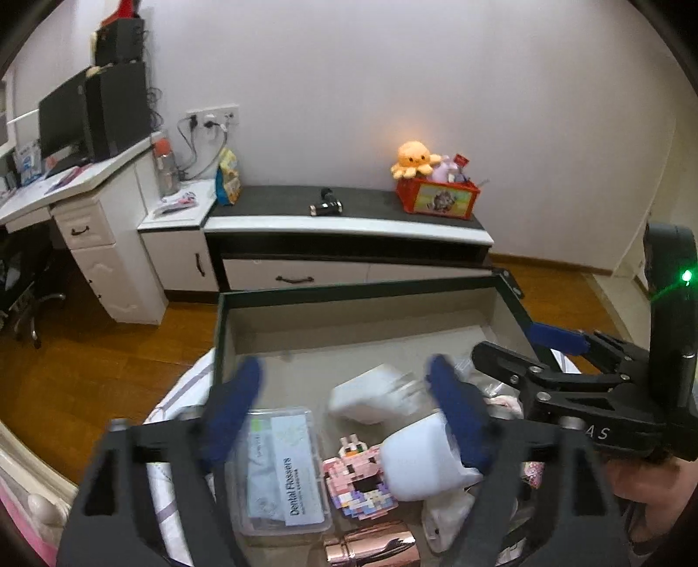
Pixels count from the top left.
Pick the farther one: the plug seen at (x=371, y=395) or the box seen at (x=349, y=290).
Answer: the box
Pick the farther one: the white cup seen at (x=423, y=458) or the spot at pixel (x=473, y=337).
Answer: the spot at pixel (x=473, y=337)
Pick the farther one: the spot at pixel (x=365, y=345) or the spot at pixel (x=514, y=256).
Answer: the spot at pixel (x=514, y=256)
